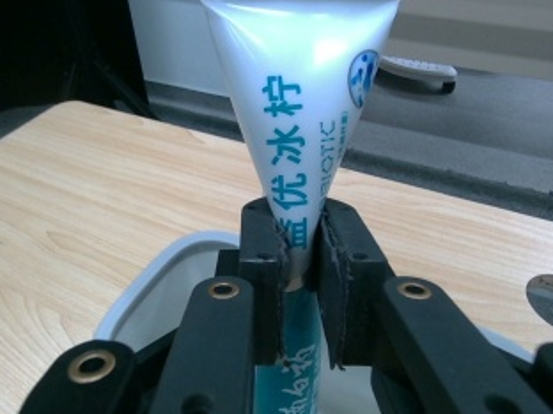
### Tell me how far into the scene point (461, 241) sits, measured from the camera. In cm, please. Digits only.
31.5

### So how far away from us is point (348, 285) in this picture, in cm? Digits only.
7.6

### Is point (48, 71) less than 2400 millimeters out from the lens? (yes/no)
yes

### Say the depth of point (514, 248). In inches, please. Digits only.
12.2

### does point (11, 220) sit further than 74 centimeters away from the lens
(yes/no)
no

